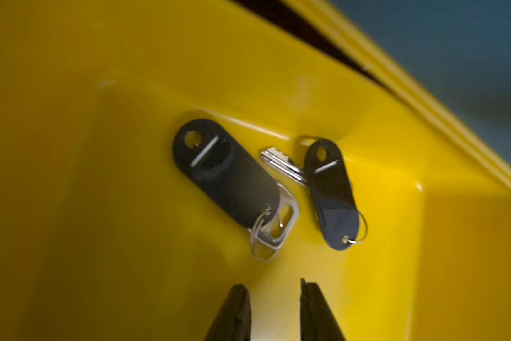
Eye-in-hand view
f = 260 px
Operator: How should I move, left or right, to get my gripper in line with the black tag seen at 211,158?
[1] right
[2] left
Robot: 2
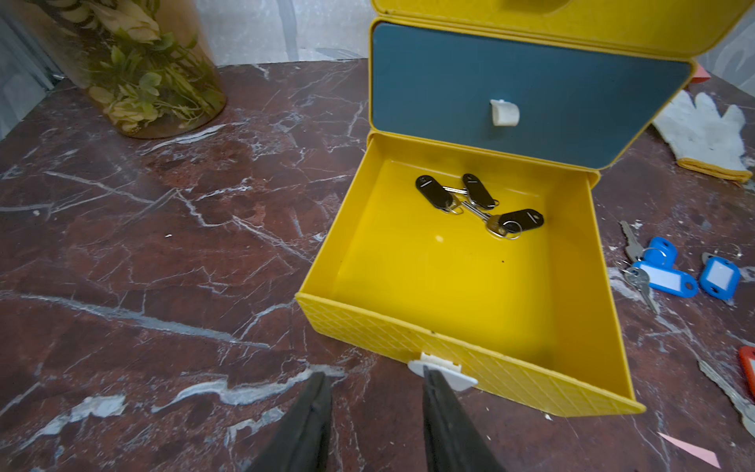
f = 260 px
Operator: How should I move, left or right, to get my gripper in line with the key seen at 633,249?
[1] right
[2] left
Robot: 1
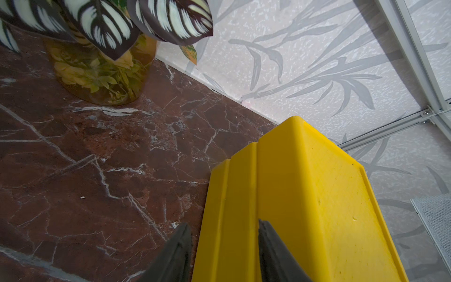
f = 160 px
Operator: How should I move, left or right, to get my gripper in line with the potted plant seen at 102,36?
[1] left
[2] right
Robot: 1
